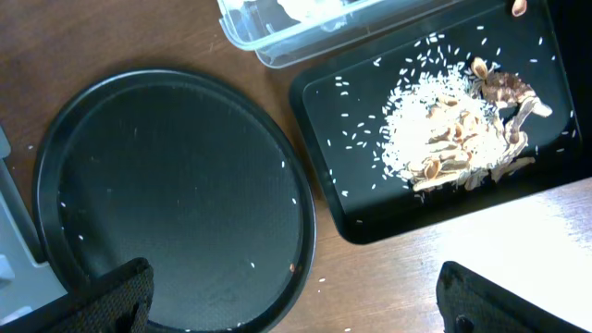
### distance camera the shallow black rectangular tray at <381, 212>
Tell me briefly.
The depth is 13 inches.

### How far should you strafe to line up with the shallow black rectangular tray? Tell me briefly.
About 4 inches to the right.

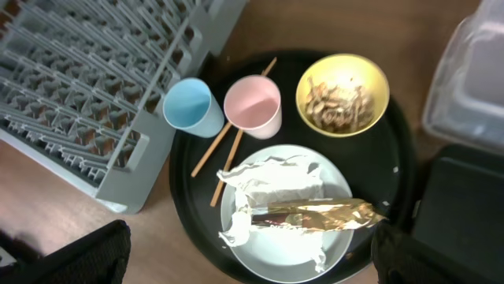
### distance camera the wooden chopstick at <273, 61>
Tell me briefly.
The depth is 17 inches.

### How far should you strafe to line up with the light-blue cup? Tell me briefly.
About 4 inches to the left.

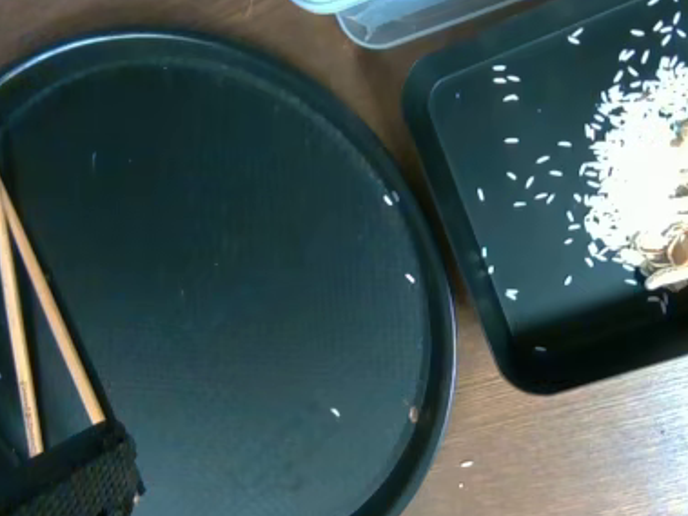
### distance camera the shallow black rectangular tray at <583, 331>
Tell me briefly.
The depth is 13 inches.

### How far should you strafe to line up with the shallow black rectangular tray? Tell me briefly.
About 4 inches to the right.

